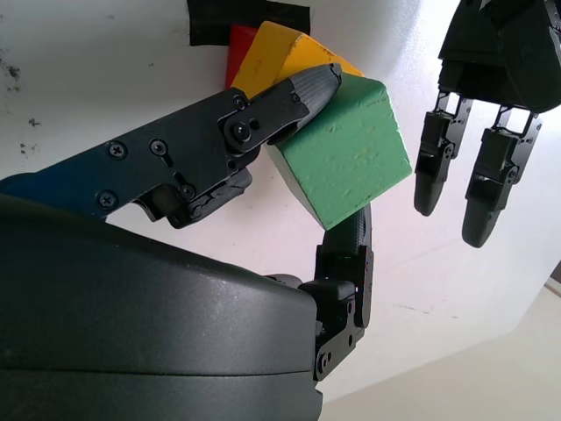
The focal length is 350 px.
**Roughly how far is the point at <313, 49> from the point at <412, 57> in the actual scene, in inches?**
around 6.5 inches

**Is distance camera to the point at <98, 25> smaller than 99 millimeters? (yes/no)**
no

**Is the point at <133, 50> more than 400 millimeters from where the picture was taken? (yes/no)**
no

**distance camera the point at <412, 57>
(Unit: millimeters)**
around 286 millimeters

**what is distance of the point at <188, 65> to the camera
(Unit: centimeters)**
around 23.5 centimeters

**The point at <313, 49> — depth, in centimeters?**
around 16.0 centimeters

